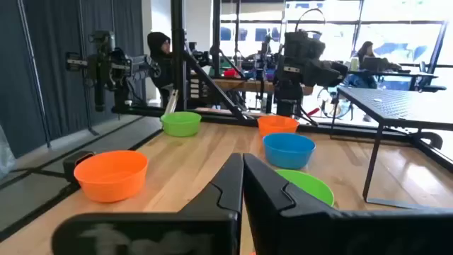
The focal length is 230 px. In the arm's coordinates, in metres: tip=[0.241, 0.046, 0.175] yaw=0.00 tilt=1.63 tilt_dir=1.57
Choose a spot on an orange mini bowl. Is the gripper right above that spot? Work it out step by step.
Orange mini bowl: pixel (109, 173)
Going straight down, the gripper lands: below the picture
Error right in the picture: about -0.234 m
Error up in the picture: about 0.290 m
Picture right, in the arm's axes = (cos(yaw), sin(yaw)) = (cos(0.00), sin(0.00)) = (1.000, 0.000)
Picture up, in the arm's axes = (-sin(yaw), cos(yaw)) = (0.000, 1.000)
Move = error right * picture right + error up * picture up = -0.234 * (1.000, 0.000) + 0.290 * (0.000, 1.000) = (-0.234, 0.290) m
Target = tip + move = (0.241, 0.046) + (-0.234, 0.290) = (0.007, 0.336) m
Length of the move = sqrt((-0.234)^2 + 0.290^2) = 0.373 m
Lined up (within 0.02 m)? 0.373 >= 0.02, so no
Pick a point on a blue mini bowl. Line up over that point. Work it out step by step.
Blue mini bowl: pixel (285, 158)
Going straight down, the gripper lands: below the picture
Error right in the picture: about 0.115 m
Error up in the picture: about 0.351 m
Picture right, in the arm's axes = (cos(yaw), sin(yaw)) = (cos(0.00), sin(0.00)) = (1.000, 0.000)
Picture up, in the arm's axes = (-sin(yaw), cos(yaw)) = (0.000, 1.000)
Move = error right * picture right + error up * picture up = 0.115 * (1.000, 0.000) + 0.351 * (0.000, 1.000) = (0.115, 0.351) m
Target = tip + move = (0.241, 0.046) + (0.115, 0.351) = (0.356, 0.397) m
Length of the move = sqrt(0.115^2 + 0.351^2) = 0.369 m
Lined up before moving (within 0.02 m)? 0.369 >= 0.02, so no
